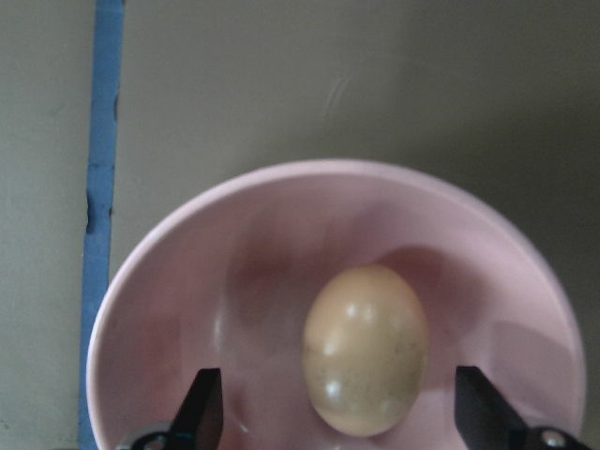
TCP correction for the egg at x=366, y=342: 1 cm to the right, then 3 cm up
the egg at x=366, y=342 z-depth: 13 cm
